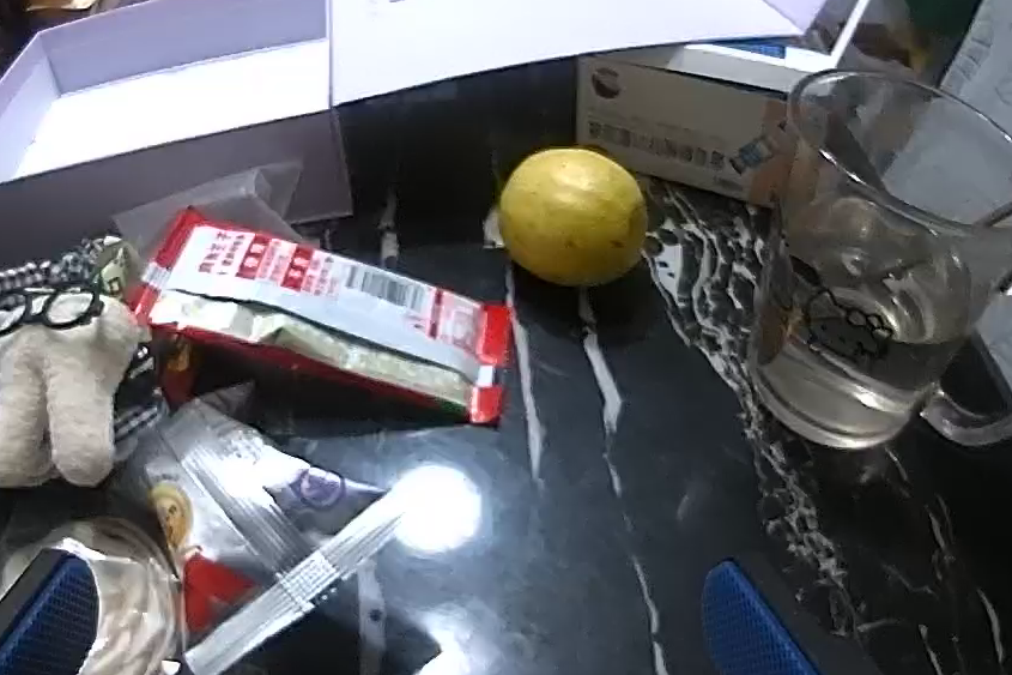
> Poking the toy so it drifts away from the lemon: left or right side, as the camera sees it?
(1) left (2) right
2
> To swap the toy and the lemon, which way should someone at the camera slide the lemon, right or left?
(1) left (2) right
1
